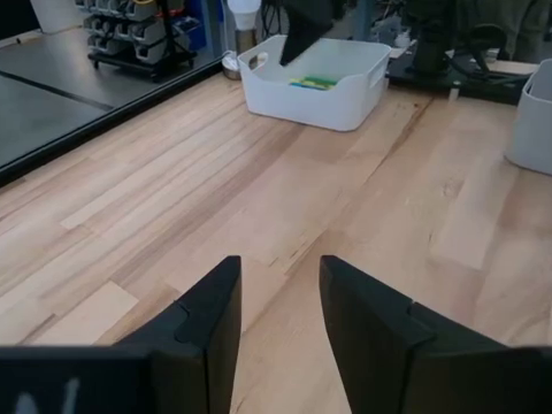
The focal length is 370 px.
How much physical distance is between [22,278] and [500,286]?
0.425 m

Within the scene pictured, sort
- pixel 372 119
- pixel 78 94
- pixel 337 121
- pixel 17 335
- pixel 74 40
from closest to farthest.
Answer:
pixel 17 335 → pixel 337 121 → pixel 372 119 → pixel 78 94 → pixel 74 40

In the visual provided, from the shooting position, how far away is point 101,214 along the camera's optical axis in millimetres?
405

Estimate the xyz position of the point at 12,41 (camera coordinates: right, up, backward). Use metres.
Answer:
(-2.964, 1.858, -3.960)

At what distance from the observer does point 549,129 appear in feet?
1.320

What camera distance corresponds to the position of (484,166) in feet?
1.481

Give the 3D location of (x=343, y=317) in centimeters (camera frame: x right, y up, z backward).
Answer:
(1.5, -2.6, -8.7)

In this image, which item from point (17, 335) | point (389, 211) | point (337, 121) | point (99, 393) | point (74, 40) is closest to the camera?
point (99, 393)

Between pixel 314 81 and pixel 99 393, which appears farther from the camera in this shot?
pixel 314 81

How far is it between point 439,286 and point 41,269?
0.363 metres

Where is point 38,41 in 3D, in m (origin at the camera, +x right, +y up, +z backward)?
(-2.729, 1.901, -4.078)

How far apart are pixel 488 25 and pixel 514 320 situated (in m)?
0.581

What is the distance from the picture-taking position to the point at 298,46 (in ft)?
1.596

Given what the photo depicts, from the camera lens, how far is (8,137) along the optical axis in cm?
233.3

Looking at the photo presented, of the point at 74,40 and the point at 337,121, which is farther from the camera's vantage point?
the point at 74,40

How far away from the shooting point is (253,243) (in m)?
0.363

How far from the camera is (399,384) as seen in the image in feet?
0.207

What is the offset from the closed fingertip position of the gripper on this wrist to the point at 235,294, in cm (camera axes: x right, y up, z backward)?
(-1.2, 0.0, 2.3)

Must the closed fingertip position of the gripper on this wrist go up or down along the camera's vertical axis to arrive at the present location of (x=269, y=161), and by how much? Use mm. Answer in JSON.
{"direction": "up", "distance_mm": 78}

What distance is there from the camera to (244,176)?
1.482 ft

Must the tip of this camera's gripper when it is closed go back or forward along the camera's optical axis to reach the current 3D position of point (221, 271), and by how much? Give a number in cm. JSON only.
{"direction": "back", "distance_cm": 1.7}

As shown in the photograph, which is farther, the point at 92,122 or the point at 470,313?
the point at 92,122

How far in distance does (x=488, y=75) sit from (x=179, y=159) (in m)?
0.487

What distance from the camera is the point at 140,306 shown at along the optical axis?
0.309 meters

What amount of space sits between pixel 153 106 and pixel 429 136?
1.422ft

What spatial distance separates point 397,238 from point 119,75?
331.5 centimetres

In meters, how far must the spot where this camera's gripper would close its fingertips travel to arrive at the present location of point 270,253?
0.243
